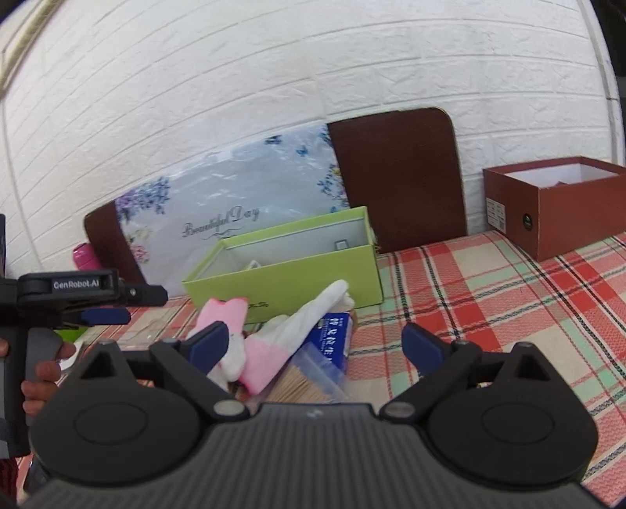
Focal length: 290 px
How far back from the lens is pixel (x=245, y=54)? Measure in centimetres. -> Around 42.1 cm
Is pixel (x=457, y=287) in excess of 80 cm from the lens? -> No
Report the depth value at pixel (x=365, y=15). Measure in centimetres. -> Around 37.4 cm
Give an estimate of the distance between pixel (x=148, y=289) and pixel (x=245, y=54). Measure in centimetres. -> Around 44.0 cm
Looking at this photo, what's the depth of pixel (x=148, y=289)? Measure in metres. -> Around 0.205 m
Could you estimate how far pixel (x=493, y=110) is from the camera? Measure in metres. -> Around 0.413 m
